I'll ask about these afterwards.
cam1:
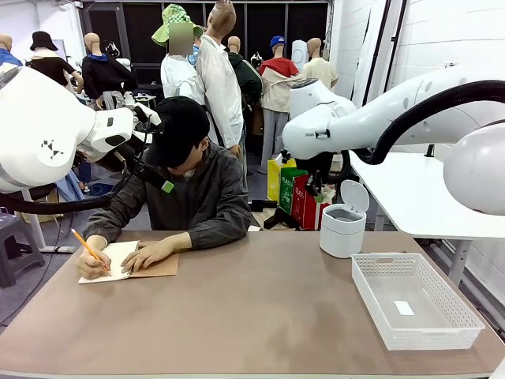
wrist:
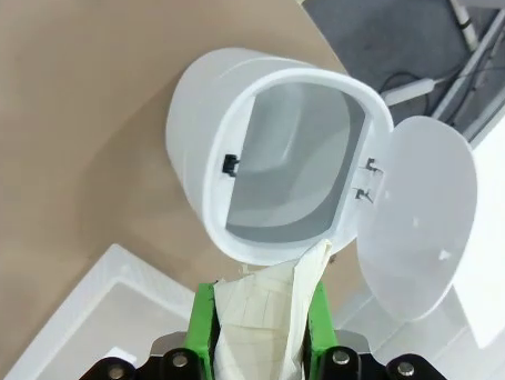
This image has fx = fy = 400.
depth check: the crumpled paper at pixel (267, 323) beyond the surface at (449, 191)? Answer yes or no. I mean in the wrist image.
no
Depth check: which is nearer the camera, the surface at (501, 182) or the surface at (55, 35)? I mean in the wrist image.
the surface at (55, 35)
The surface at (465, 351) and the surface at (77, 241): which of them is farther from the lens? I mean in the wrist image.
the surface at (465, 351)
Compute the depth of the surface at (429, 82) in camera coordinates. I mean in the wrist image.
59.2 inches
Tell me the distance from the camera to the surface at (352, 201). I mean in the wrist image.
11.1 inches
